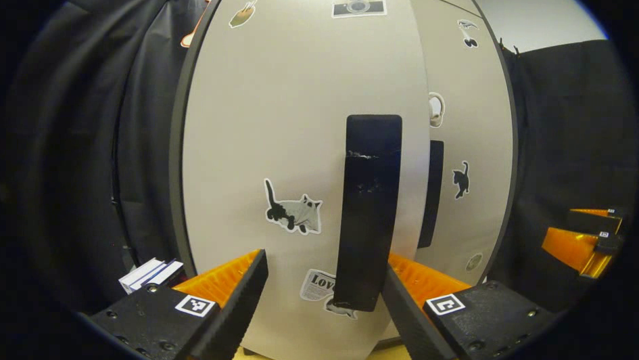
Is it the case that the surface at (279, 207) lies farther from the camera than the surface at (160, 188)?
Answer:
nope
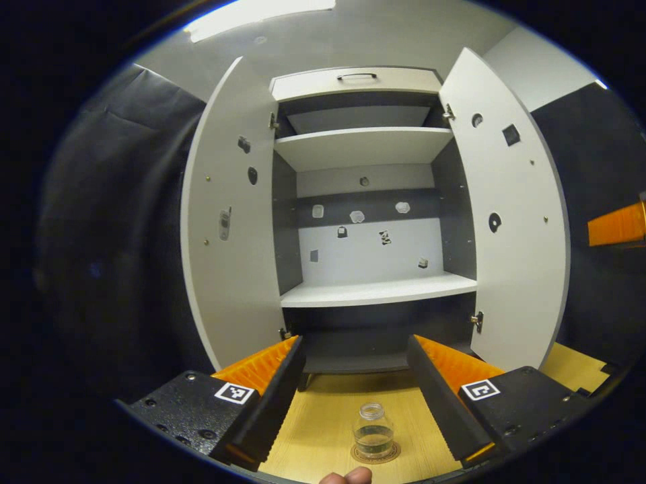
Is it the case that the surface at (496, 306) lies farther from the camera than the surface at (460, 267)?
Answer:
nope
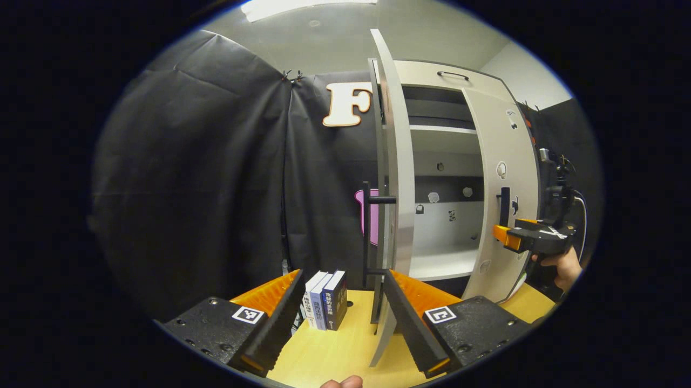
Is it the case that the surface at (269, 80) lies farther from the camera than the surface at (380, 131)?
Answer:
yep
